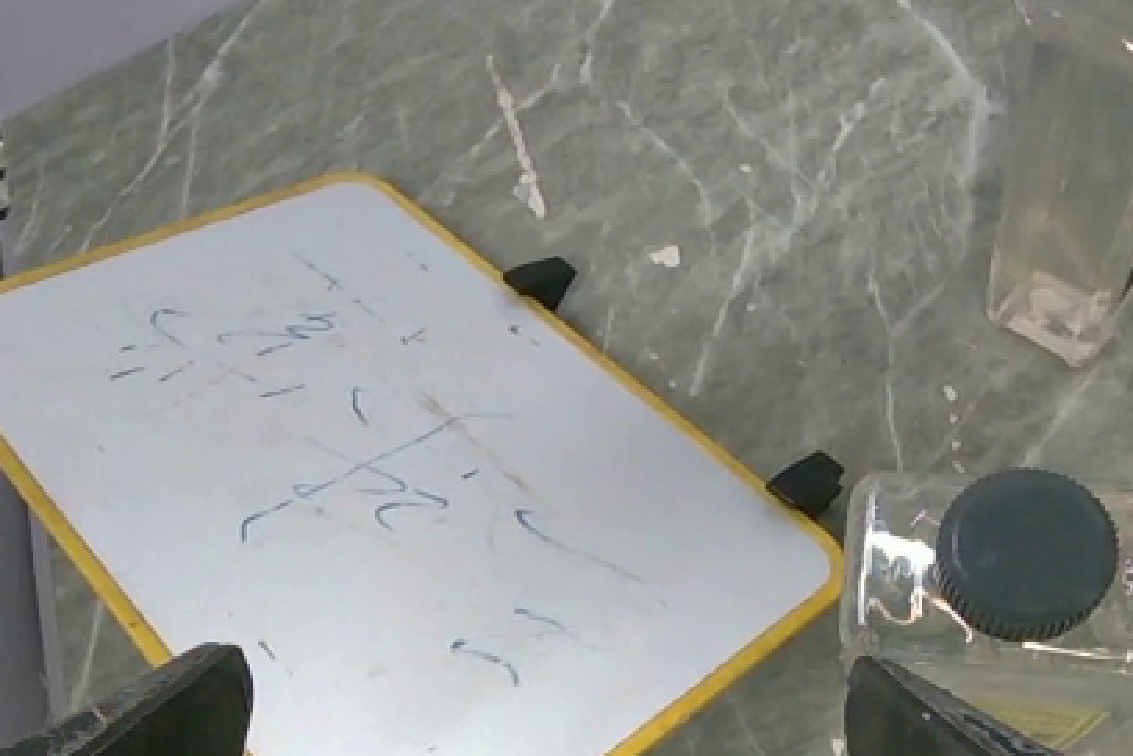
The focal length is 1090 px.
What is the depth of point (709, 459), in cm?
40.8
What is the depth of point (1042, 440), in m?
0.407
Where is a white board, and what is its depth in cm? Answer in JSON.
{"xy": [292, 426], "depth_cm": 38.8}
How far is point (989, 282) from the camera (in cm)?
39.9
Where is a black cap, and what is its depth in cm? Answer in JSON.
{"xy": [1028, 543], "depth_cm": 22.2}
